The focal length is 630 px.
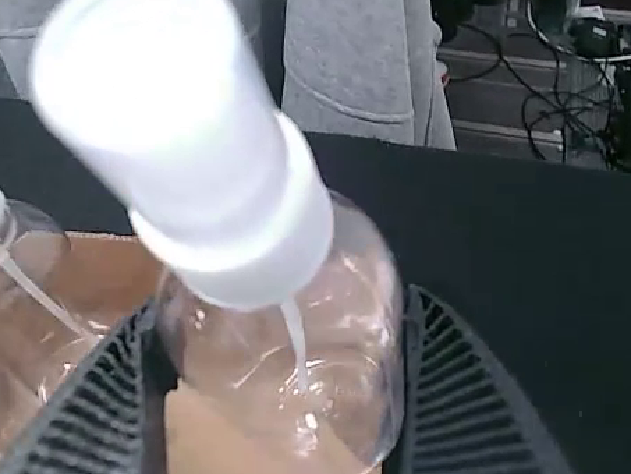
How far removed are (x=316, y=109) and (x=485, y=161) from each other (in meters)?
0.18

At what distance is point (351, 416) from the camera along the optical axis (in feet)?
0.39

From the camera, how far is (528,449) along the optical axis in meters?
0.09

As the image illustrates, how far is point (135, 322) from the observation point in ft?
0.40

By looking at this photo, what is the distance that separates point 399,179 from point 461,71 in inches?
48.83

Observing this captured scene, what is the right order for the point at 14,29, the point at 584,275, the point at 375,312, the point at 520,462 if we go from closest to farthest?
the point at 520,462 < the point at 375,312 < the point at 584,275 < the point at 14,29

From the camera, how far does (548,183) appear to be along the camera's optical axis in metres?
0.30

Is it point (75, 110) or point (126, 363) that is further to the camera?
point (126, 363)

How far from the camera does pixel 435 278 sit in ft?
0.88

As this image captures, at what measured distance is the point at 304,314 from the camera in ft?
0.35

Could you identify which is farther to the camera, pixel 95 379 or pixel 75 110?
pixel 95 379

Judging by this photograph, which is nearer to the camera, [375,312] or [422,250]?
[375,312]

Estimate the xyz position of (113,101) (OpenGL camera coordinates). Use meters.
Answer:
(-0.021, 0.014, -0.066)

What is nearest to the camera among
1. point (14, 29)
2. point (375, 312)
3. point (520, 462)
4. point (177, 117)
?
point (177, 117)

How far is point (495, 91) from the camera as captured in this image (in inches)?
55.51

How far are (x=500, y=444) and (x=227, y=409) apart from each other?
0.05m

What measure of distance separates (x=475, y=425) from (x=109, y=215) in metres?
0.24

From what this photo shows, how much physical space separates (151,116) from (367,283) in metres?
0.06

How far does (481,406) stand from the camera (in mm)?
100

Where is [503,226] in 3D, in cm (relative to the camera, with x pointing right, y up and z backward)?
(8.4, 0.5, -28.3)

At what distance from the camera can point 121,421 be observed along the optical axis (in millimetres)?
98

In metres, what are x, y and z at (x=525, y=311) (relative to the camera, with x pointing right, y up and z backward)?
(0.085, -0.030, -0.258)

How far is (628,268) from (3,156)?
0.990 feet
